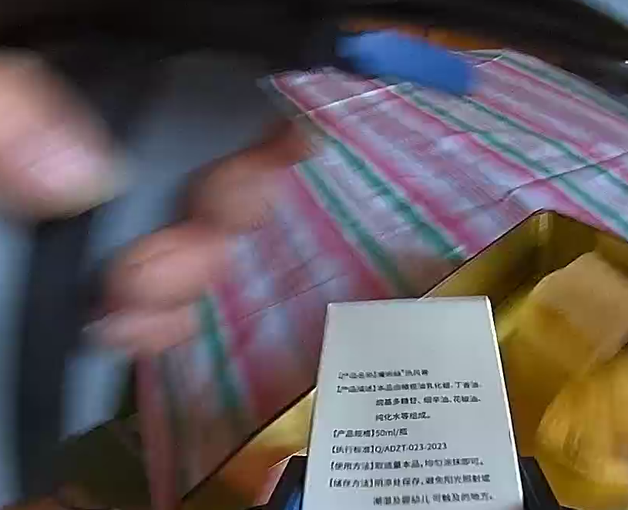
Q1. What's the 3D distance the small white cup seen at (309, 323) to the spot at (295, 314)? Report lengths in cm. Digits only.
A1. no small white cup visible

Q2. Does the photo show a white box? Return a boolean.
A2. true

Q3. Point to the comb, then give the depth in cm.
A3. not in view

